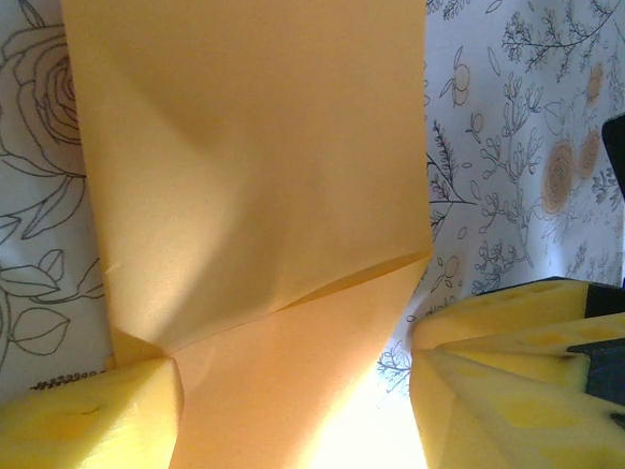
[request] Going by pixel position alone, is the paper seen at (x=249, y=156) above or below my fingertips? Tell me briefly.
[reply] In the camera image, the paper seen at (x=249, y=156) is above the fingertips.
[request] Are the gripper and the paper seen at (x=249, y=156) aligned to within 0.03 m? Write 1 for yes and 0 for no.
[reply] 0
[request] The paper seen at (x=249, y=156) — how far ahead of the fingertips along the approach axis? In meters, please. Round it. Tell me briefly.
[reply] Close to 0.02 m.
